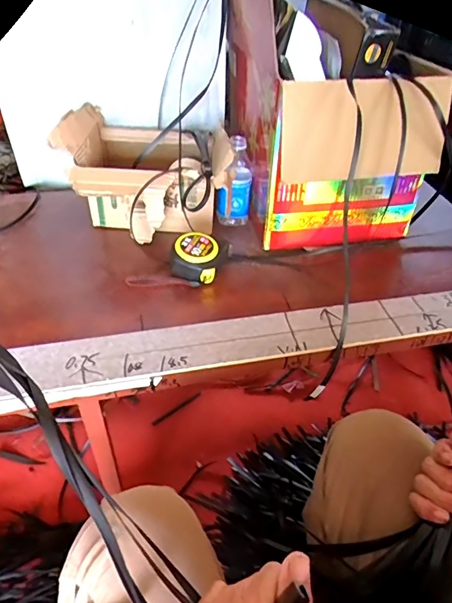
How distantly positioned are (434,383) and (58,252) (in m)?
0.992

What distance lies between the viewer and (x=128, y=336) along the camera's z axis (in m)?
0.623

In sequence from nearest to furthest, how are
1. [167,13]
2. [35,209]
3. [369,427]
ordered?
[369,427] → [167,13] → [35,209]

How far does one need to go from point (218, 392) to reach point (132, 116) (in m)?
0.640

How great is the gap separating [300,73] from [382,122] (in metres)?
0.153

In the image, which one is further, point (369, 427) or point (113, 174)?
point (113, 174)

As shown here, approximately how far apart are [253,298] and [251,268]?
0.064 m

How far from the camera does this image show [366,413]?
0.546 meters

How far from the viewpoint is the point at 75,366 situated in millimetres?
579

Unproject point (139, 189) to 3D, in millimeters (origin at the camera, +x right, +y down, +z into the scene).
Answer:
(-141, -183, 718)

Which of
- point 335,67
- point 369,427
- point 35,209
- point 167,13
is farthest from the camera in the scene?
point 35,209

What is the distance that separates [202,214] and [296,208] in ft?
0.542

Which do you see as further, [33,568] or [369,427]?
[33,568]

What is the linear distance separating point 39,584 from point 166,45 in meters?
0.966

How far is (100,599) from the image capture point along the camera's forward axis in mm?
391

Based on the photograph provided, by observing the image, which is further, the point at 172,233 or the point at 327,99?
the point at 172,233

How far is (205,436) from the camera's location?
3.426 feet

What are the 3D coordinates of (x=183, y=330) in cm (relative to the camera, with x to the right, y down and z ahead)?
(-6.1, 4.1, 63.5)

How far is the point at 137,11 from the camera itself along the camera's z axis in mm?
800

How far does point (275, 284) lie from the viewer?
75.5cm

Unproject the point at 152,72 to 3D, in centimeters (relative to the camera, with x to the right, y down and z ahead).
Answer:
(-14.1, -44.1, 84.8)

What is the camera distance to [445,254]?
0.805 meters

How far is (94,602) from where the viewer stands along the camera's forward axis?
0.391 m
